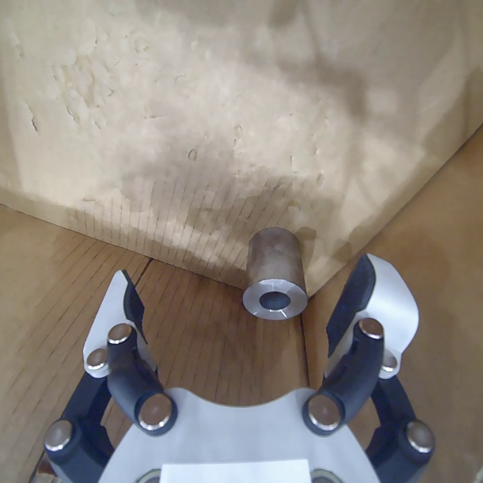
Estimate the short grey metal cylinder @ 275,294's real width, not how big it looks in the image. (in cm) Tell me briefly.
roughly 3.4 cm

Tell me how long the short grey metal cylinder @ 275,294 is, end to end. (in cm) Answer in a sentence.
I make the short grey metal cylinder @ 275,294 about 6.1 cm.

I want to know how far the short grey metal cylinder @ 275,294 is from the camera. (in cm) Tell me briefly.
Somewhere near 13.8 cm.

